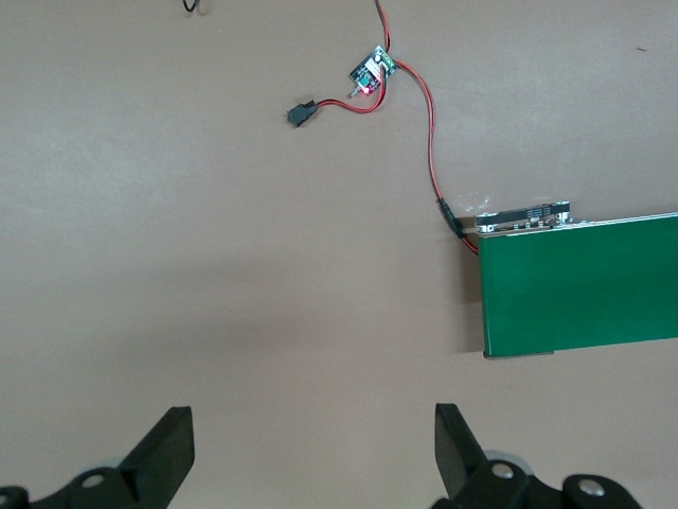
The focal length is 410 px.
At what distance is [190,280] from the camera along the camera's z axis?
0.57 m

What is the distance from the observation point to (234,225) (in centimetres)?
55.0

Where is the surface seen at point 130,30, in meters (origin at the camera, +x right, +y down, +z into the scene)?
(-0.264, -0.285, 0.507)

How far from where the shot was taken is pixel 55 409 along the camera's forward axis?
0.61 m

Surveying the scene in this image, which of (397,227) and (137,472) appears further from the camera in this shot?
(397,227)

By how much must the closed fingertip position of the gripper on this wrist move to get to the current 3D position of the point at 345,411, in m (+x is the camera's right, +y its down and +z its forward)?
(0.015, 0.160, 0.433)

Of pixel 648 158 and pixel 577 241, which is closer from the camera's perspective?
pixel 577 241

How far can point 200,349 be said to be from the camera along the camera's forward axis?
585 mm

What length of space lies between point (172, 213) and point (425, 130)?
350 mm

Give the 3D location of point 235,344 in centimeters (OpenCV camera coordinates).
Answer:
(-15.2, 12.1, 58.2)

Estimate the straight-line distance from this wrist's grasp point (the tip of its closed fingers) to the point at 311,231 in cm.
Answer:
39.8

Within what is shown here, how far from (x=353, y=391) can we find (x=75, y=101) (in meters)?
0.54

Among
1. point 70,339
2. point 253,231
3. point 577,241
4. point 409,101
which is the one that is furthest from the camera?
point 70,339

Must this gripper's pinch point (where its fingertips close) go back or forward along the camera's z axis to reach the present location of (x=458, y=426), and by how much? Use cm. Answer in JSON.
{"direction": "back", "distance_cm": 3.5}

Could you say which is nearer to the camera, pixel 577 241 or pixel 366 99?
pixel 577 241

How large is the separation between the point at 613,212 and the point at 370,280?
33.0 cm

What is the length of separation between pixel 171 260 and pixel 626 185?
611mm

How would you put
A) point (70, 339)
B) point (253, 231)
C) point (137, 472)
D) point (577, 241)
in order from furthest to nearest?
point (70, 339), point (253, 231), point (577, 241), point (137, 472)

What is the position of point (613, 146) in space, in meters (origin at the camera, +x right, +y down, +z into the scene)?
(0.344, -0.142, 0.516)

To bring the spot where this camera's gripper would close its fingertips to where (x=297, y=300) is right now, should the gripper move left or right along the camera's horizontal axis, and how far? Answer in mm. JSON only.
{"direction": "left", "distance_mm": 52}

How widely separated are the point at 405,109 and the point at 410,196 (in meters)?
0.11

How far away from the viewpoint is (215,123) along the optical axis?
52.6cm

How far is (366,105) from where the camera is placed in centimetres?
51.6

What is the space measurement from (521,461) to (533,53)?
564mm

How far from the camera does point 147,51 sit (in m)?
0.51

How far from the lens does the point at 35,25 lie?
1.669ft

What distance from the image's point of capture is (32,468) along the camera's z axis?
0.63 metres
